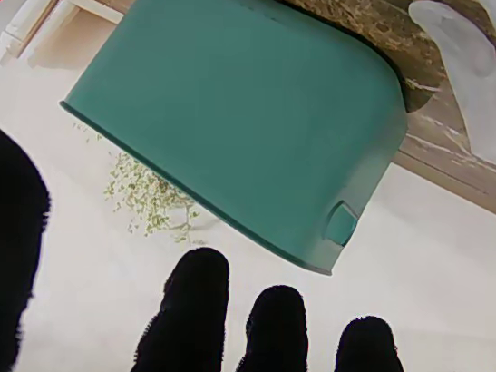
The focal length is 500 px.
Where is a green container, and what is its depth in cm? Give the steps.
Position in the image: (242, 96)
Endpoints: (191, 195), (310, 16)
Apparent span = √((310 - 191)² + (195 - 16)²) = 215 px
True span ≈ 14.4 cm
Distance = focal length · true span / apparent span = 500 · 14.4 / 215 = 33.5 cm
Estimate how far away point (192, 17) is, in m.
0.361
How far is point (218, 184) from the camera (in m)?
0.326
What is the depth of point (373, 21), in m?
0.295
